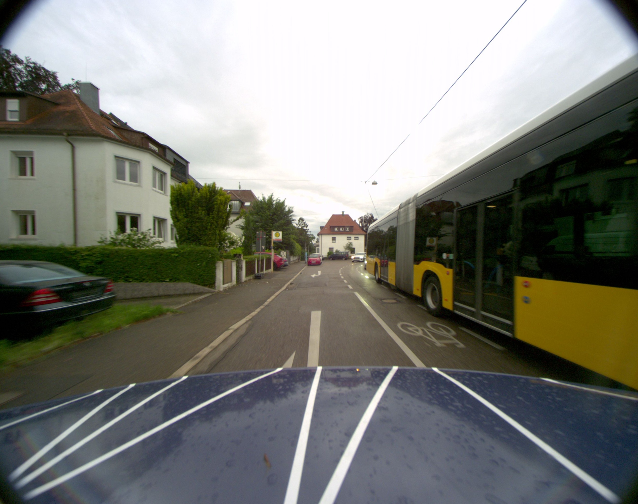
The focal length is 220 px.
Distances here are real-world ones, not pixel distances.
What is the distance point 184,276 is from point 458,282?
9.48 m

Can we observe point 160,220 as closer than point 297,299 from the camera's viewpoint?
No

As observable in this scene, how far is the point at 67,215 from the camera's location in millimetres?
11637

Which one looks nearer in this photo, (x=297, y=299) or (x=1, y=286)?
(x=1, y=286)

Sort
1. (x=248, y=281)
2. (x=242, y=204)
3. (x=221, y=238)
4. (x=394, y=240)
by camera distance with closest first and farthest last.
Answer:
1. (x=394, y=240)
2. (x=221, y=238)
3. (x=248, y=281)
4. (x=242, y=204)

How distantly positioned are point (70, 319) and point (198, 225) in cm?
581

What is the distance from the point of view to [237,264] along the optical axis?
1194 cm

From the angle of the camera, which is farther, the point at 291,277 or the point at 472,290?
the point at 291,277

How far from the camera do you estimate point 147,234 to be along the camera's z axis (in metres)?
12.5

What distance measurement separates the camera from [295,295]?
946 cm

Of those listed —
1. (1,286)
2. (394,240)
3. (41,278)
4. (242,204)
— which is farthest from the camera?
(242,204)

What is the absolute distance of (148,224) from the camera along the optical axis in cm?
1319

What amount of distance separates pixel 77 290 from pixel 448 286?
7177mm

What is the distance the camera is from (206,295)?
8971 mm

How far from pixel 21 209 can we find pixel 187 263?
10.7 meters

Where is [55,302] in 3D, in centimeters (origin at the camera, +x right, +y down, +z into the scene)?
(-451, 82, 383)

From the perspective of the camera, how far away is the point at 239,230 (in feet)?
111

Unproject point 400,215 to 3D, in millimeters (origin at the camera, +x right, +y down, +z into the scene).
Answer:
(2731, -1316, 7630)

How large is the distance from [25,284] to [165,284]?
529 cm

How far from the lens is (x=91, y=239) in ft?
38.7

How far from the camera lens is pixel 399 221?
25.3 feet

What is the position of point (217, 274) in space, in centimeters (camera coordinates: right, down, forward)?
(-425, 83, 926)

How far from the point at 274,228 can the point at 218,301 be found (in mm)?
20705
